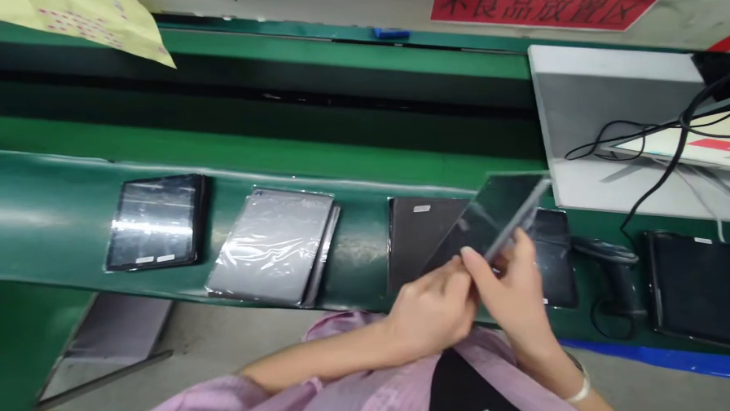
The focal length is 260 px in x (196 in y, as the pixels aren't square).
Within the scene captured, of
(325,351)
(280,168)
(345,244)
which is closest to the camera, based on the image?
(325,351)

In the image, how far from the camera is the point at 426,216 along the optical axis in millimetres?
521

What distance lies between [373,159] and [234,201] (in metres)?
0.342

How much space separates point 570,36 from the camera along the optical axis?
18.3 centimetres

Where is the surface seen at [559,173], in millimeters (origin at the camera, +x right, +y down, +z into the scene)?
(455, -99, 582)

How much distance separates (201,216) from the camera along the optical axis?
56.5 cm

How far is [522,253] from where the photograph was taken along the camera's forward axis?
249 mm

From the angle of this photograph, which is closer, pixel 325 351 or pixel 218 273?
pixel 325 351

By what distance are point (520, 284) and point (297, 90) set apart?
0.757m

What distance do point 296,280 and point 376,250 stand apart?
0.172m

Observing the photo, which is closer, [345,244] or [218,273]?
[218,273]

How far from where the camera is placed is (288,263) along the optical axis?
45.6 centimetres

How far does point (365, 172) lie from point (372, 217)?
0.466 ft

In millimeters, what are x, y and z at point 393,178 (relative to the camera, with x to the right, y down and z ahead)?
(66, -84, 594)

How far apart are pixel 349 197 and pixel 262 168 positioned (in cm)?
22.6

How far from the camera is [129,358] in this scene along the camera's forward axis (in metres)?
1.130

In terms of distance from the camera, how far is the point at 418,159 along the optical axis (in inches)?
24.54

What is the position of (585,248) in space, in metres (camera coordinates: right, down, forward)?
(0.429, 0.109, 0.494)

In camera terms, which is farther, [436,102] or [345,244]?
[436,102]

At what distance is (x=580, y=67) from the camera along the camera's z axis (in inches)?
27.79

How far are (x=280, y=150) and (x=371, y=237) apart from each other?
0.355 meters

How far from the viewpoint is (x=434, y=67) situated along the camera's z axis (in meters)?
0.712

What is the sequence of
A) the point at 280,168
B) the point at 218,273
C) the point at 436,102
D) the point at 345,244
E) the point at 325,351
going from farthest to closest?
1. the point at 436,102
2. the point at 280,168
3. the point at 345,244
4. the point at 218,273
5. the point at 325,351
